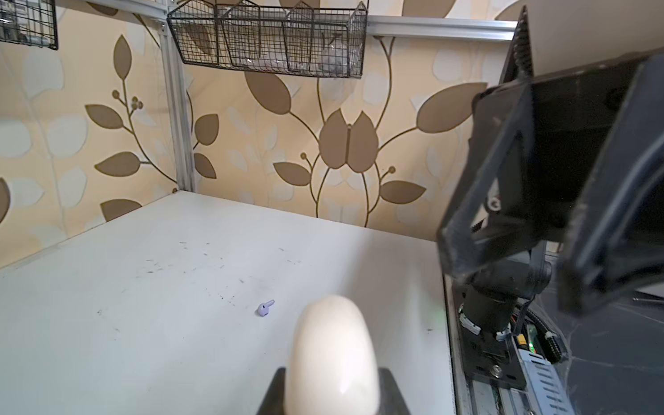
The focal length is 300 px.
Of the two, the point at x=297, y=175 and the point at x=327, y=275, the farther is the point at x=297, y=175.
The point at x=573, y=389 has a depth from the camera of 35.1 cm.
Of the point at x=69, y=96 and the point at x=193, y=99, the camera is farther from the point at x=193, y=99.
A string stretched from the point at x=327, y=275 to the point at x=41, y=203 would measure 54.3 cm.
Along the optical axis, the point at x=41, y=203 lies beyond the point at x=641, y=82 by 46.8 cm.
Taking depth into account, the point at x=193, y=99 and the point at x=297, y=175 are 34.6 cm apart.
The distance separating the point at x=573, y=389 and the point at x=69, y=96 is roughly 92.0 cm.
